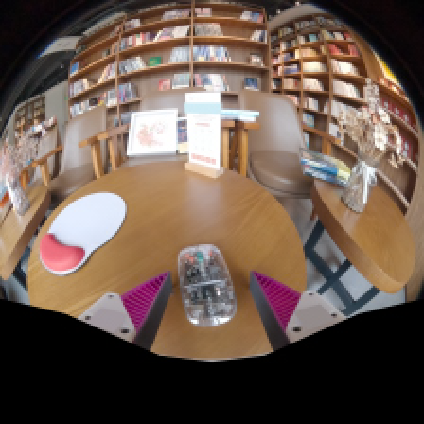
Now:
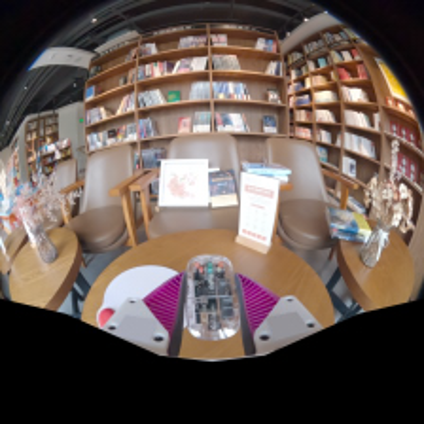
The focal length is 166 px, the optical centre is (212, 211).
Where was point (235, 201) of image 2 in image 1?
hidden
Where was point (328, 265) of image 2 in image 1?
[310, 225]
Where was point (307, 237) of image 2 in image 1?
[279, 180]
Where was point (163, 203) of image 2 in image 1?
[132, 152]
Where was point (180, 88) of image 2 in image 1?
[161, 54]
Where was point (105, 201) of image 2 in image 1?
[80, 160]
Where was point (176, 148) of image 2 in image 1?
[148, 101]
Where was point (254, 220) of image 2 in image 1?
[202, 141]
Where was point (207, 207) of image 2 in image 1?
[174, 153]
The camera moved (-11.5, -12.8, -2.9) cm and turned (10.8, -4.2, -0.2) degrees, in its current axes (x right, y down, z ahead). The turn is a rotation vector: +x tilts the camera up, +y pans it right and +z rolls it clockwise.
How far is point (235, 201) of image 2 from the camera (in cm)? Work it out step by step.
Same point in image 1: hidden, so can't triangulate
Depth: about 95.4 cm
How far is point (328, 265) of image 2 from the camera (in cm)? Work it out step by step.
Same point in image 1: (310, 225)
Lens distortion: too large to triangulate
Depth: about 103.9 cm
